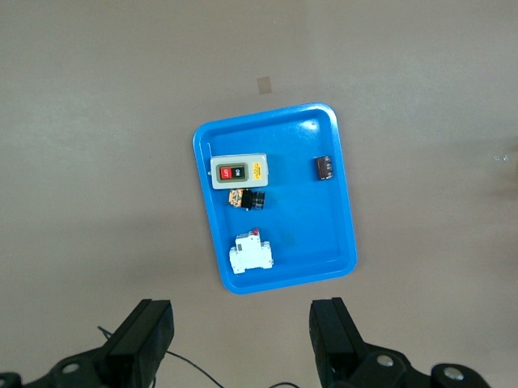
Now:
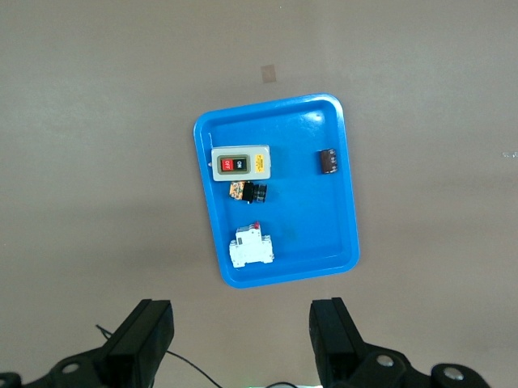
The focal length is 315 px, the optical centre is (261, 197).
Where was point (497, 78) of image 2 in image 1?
[484, 84]
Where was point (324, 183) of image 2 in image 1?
[321, 190]
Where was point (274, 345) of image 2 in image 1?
[276, 351]
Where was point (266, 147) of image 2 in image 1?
[263, 155]
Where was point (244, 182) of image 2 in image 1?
[243, 189]
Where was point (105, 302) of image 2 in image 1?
[108, 311]
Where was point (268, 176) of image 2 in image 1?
[266, 183]
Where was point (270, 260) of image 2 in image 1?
[270, 266]
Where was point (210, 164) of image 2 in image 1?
[209, 173]
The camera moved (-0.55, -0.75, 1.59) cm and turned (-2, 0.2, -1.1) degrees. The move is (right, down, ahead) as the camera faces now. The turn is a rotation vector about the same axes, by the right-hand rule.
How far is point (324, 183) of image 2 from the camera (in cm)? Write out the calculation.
In image 1: (321, 190)
Lens distortion: small
With the camera's turn undone = (321, 190) rotated by (2, -0.2, 1.1) degrees = (320, 180)
Parallax in x = 320 - 324 = -4 px, too small to triangulate
Estimated depth ≈ 59.6 cm
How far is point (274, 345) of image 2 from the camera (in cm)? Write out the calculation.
In image 1: (276, 351)
Lens distortion: small
With the camera's turn undone = (276, 351) rotated by (2, -0.2, 1.1) degrees = (272, 338)
Parallax in y = 338 - 345 = -7 px, too small to triangulate
Estimated depth ≈ 65.7 cm
